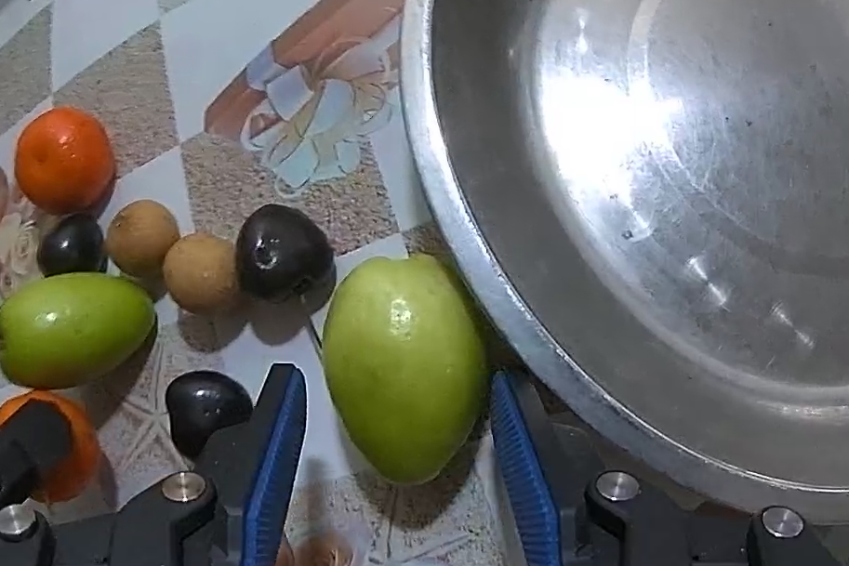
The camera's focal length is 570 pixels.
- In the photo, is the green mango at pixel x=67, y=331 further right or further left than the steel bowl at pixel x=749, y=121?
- Left.
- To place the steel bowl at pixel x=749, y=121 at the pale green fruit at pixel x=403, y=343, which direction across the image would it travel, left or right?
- Left.
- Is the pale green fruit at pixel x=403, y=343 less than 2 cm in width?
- No.
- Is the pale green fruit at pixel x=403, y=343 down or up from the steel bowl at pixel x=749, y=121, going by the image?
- Down.
